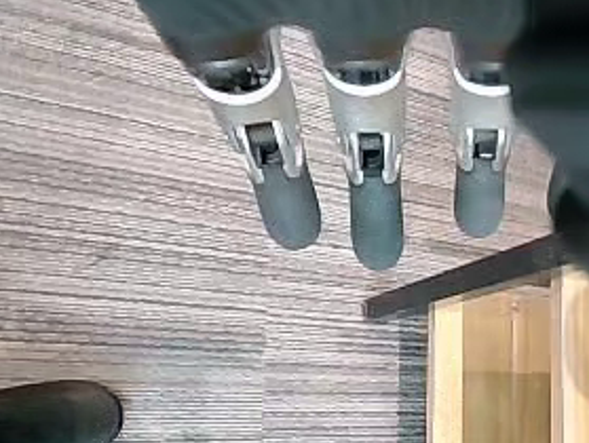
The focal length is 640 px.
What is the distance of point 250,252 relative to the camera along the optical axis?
612mm

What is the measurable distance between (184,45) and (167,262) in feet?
1.63

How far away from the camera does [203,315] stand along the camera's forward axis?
583mm

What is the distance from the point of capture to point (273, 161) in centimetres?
15.6

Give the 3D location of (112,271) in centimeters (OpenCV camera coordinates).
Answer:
(-14.8, 4.5, 56.9)

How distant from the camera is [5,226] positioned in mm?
554

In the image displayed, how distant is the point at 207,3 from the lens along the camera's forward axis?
88mm

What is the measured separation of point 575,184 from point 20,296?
21.38 inches

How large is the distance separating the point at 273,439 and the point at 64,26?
1.275 ft

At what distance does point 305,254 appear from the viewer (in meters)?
0.63

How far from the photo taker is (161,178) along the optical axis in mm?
601

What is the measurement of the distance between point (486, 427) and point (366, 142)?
45.0cm

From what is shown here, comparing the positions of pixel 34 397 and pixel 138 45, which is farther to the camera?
pixel 138 45

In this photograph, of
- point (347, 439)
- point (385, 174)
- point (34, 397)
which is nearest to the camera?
point (385, 174)

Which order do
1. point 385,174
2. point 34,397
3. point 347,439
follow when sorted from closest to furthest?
point 385,174 → point 34,397 → point 347,439

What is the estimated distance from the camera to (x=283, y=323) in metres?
0.60

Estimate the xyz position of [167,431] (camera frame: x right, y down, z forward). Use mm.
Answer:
(-108, 180, 550)

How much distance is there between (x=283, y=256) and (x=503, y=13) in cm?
55.0

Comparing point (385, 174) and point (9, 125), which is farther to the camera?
point (9, 125)

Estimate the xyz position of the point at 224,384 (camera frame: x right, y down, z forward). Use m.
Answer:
(-0.062, 0.147, 0.574)

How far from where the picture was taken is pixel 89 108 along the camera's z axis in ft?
1.96

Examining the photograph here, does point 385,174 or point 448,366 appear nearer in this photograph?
point 385,174

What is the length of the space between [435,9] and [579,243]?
34mm
